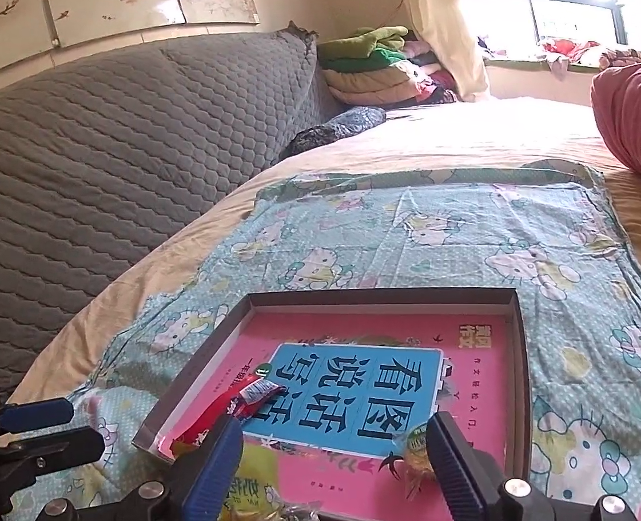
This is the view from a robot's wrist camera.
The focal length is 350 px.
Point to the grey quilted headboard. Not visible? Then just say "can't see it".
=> (84, 168)
